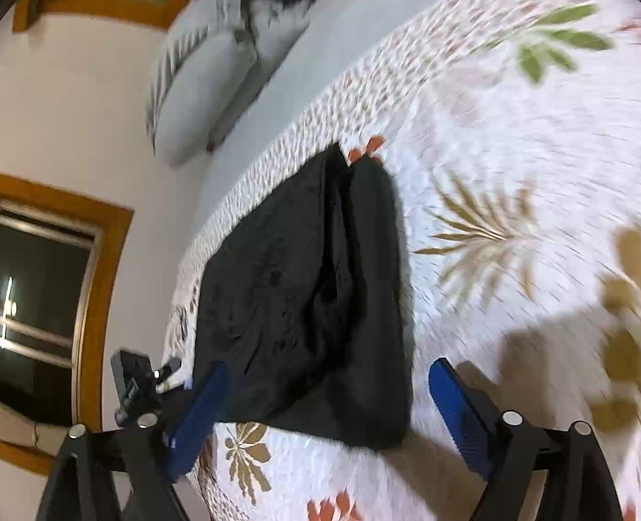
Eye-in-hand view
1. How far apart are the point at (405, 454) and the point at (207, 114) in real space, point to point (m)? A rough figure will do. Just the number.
1.09
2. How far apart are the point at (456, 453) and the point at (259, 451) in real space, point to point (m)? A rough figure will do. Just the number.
0.26
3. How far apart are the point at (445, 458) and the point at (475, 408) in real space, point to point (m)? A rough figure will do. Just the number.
0.08
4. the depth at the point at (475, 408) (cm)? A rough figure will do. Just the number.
8
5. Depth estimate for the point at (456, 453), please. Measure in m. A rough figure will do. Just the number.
0.12
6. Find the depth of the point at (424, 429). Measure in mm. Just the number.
146
